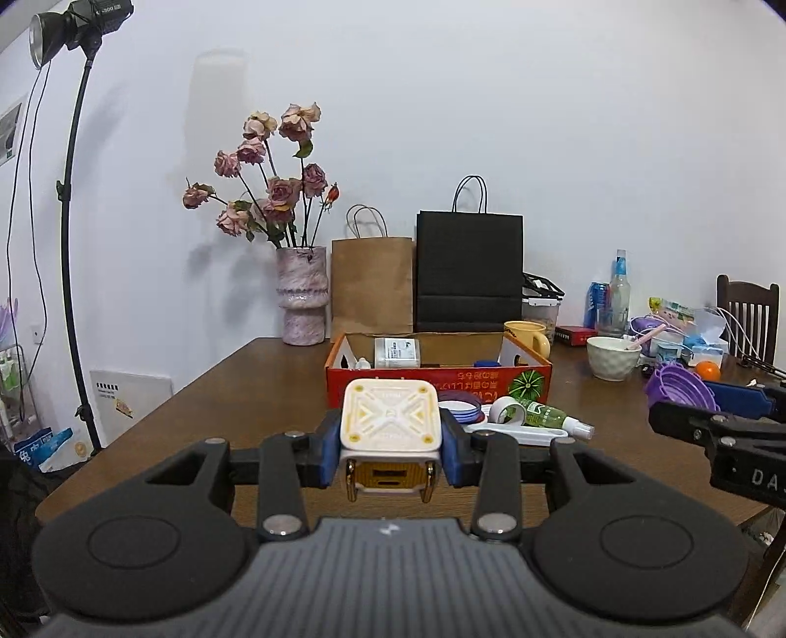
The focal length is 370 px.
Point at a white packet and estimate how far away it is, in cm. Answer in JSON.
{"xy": [397, 352], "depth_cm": 67.7}
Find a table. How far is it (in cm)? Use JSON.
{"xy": [236, 393], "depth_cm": 57.7}
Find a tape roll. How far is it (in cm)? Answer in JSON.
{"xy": [506, 410], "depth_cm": 46.3}
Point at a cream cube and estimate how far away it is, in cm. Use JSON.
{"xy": [389, 417], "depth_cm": 13.3}
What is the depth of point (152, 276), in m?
0.98
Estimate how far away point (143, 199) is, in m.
0.93
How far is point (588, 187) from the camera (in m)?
0.90
